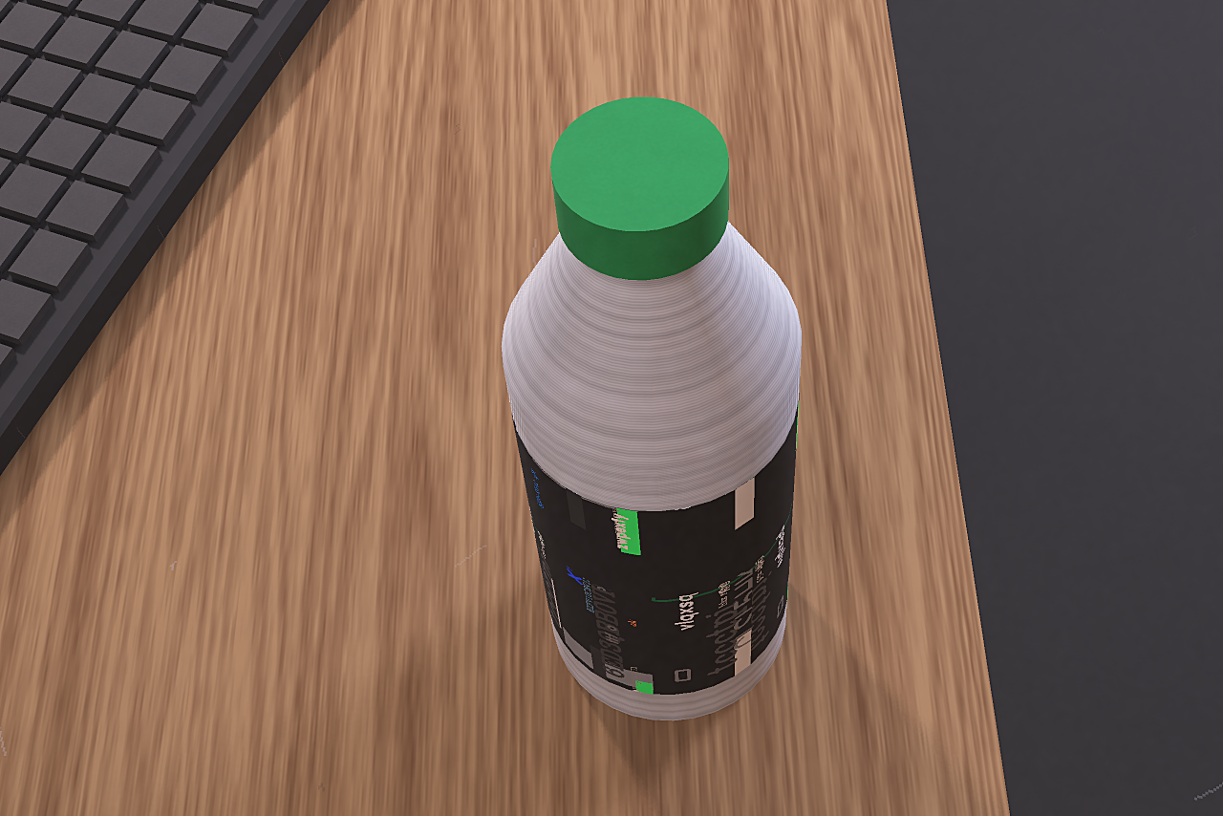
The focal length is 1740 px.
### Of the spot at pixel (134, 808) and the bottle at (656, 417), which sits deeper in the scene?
the spot at pixel (134, 808)

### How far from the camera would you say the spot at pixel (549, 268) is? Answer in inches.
~12.4 inches

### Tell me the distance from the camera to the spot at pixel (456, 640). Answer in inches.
~16.9 inches

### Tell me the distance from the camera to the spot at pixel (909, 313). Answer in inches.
~18.8 inches

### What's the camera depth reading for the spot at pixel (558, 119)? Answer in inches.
~20.6 inches

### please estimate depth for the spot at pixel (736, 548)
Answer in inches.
~13.9 inches

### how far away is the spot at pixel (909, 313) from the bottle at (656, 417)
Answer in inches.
~7.1 inches

